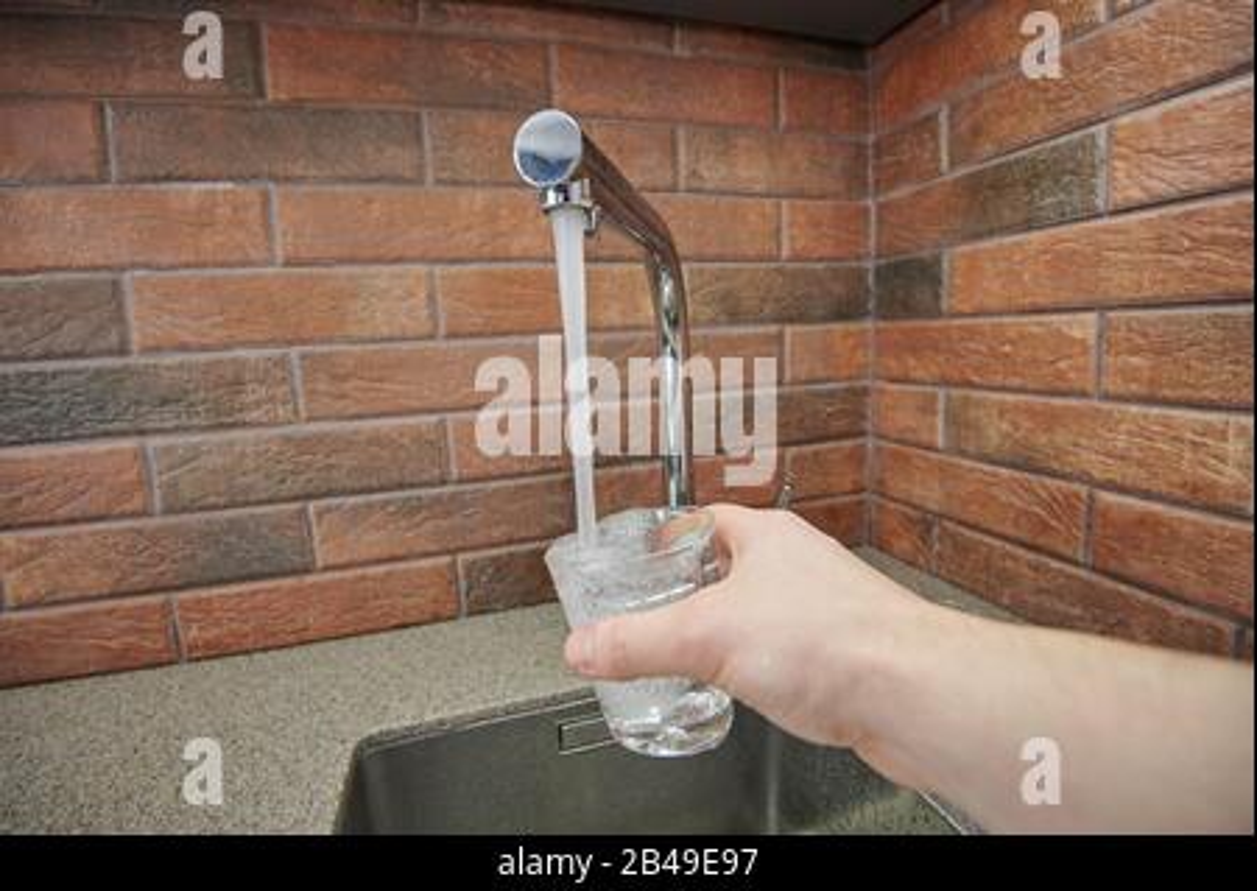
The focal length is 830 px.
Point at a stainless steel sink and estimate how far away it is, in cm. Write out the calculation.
Location: (613, 783)
Edges: (350, 777), (953, 828)
Size in the image = sqrt((953 - 350)^2 + (828 - 777)^2) = 605 px
Physical size ≈ 34.5 cm
Depth = focal length * physical size / size in the image = 830 * 34.5 / 605 = 47.3 cm
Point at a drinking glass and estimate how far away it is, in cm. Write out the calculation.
Location: (646, 585)
Edges: (624, 512), (674, 755)
Size in the image = sqrt((674 - 624)^2 + (755 - 512)^2) = 248 px
Physical size ≈ 11.2 cm
Depth = focal length * physical size / size in the image = 830 * 11.2 / 248 = 37.5 cm
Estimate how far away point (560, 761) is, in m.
0.471
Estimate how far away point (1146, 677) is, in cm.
29.6
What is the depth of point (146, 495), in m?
0.477
